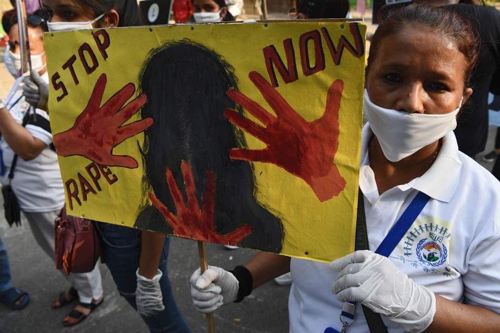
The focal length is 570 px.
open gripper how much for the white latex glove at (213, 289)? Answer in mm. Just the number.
96
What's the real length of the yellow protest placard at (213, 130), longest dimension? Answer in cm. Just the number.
55.3
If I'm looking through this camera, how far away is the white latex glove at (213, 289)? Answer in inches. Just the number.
43.9
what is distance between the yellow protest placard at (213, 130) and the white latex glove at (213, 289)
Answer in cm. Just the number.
32.4
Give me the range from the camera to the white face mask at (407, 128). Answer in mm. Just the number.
961
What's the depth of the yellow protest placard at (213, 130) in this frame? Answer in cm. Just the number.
100.5
